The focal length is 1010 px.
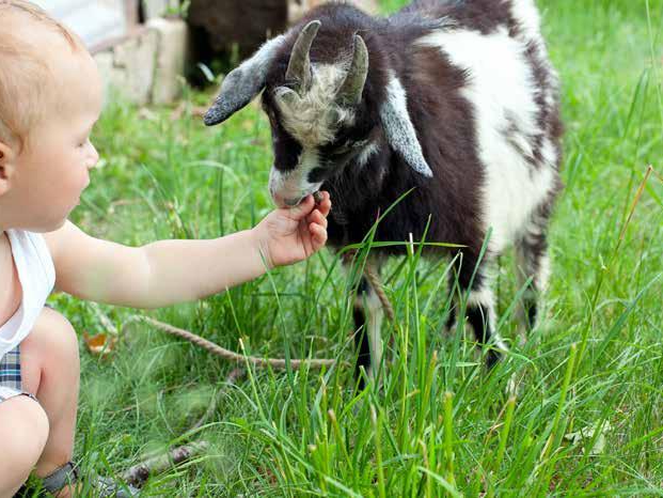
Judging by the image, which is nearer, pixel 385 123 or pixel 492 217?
pixel 385 123

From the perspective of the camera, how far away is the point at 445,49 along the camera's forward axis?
2.65 meters

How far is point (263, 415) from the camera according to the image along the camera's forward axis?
194 cm

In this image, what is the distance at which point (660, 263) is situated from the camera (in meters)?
3.15

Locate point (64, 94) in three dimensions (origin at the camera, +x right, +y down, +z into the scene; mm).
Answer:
(-477, -276, 1792)

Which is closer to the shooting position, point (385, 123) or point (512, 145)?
point (385, 123)

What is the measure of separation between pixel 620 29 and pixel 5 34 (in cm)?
476

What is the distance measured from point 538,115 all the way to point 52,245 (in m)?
1.48

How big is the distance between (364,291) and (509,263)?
76cm

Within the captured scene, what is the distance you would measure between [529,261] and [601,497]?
1287 mm

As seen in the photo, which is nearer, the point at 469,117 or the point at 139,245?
the point at 469,117

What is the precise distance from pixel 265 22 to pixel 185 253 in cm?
334

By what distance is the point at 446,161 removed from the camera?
2473mm

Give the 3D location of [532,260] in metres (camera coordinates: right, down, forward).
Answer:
(0.62, 0.03, 3.12)

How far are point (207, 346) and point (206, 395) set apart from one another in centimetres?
16

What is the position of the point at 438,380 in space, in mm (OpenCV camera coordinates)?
(218, 269, 2052)

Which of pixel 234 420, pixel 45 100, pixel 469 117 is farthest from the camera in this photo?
pixel 469 117

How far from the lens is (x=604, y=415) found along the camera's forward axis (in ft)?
6.66

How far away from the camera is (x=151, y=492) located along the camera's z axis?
2.07m

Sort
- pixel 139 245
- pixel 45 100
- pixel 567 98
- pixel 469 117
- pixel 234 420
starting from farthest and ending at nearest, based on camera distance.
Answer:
pixel 567 98 → pixel 139 245 → pixel 469 117 → pixel 234 420 → pixel 45 100

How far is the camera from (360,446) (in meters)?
1.83

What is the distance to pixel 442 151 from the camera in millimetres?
2461

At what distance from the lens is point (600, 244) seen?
10.3 feet
